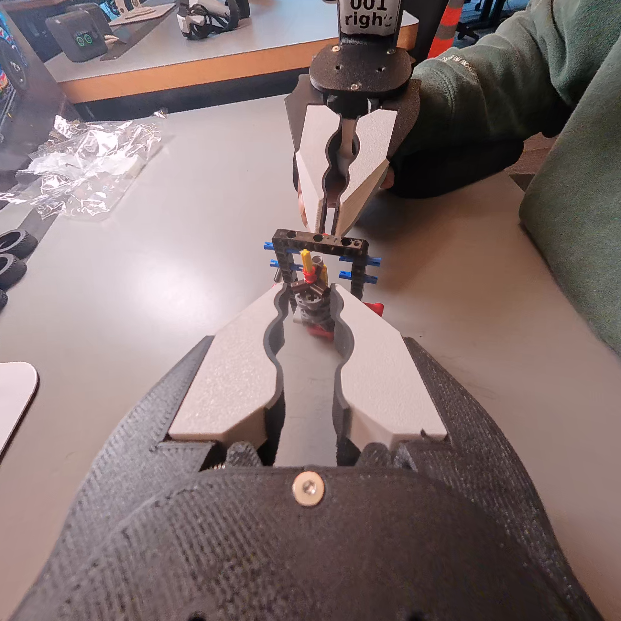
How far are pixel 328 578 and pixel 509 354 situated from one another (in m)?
0.20

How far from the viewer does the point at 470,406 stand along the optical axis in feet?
0.23

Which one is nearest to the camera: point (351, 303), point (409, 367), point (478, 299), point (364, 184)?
point (409, 367)

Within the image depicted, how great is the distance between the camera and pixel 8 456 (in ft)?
0.61

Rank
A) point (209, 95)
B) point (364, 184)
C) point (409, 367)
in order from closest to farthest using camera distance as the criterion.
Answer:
point (409, 367) → point (364, 184) → point (209, 95)

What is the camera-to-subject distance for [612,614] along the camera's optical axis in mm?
120

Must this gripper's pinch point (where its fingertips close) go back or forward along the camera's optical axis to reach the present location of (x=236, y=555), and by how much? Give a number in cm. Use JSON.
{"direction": "back", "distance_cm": 11.1}

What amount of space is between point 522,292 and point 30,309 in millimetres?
457

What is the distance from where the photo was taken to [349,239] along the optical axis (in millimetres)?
146

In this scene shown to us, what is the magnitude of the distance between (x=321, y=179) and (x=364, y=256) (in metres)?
0.06

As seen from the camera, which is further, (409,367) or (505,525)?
(409,367)

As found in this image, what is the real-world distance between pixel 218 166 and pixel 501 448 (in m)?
0.44

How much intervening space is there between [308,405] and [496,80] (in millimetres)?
357

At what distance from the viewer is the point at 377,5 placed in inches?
6.75

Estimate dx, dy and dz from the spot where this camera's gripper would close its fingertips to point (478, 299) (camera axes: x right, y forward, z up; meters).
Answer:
(0.139, 0.064, -0.005)

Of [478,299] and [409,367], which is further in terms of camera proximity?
[478,299]

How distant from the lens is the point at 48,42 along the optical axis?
2.12 m

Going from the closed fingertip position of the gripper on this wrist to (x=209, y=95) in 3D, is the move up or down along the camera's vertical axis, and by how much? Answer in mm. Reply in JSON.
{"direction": "up", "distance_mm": 407}

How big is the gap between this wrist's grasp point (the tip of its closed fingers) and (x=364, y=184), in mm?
75

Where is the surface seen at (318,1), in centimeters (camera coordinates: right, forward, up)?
(2.0, 64.1, 76.0)

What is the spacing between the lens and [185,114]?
0.49 meters

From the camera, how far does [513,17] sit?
268mm

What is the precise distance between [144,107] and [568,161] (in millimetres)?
677

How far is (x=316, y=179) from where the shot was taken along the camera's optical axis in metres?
0.17

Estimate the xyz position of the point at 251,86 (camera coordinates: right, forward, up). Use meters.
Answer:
(-0.115, 0.506, 0.435)

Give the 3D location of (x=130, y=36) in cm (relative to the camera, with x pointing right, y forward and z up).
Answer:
(-43.9, 63.6, 67.0)
